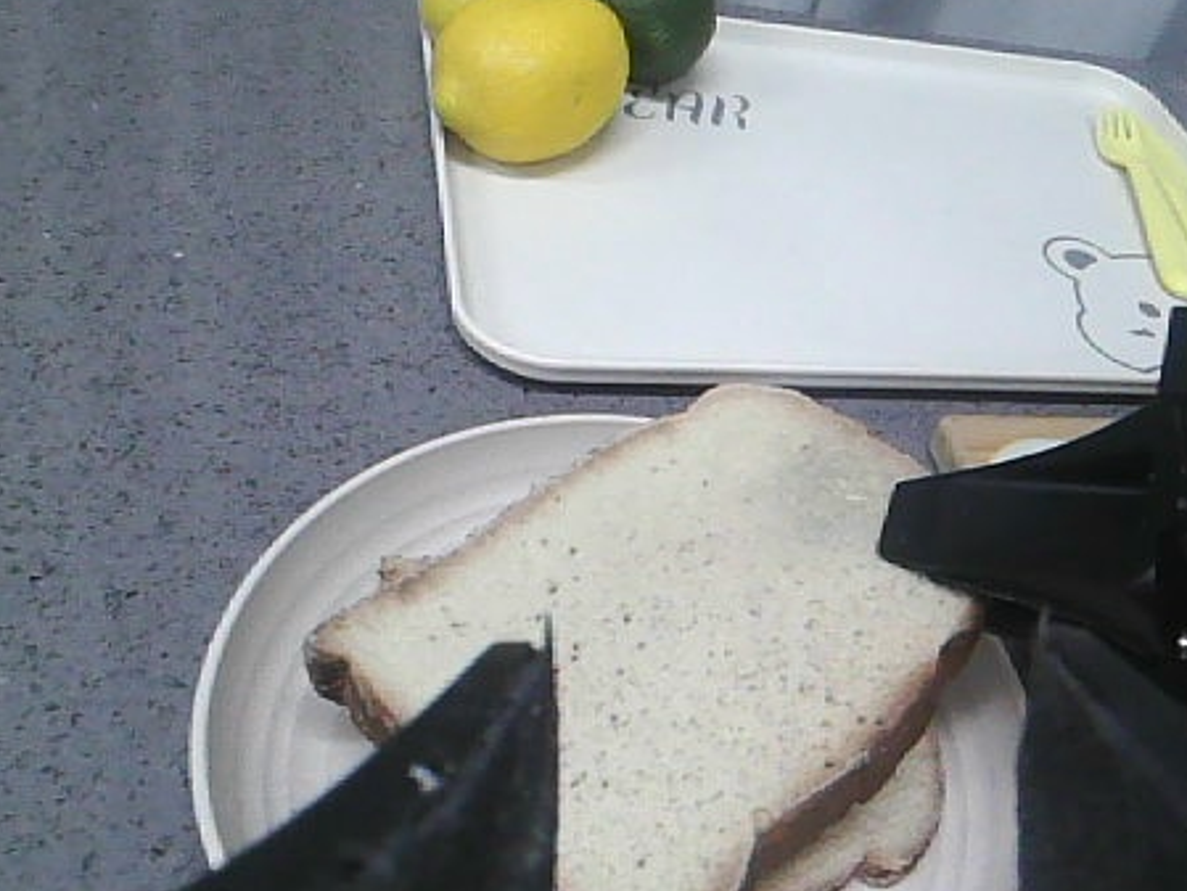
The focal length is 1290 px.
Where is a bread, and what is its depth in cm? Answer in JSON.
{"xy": [757, 670], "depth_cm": 28.5}
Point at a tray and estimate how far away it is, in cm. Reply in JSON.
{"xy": [839, 207], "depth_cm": 54.4}
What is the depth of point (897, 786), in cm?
31.5
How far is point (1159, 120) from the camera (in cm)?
66.6
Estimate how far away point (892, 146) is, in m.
0.59
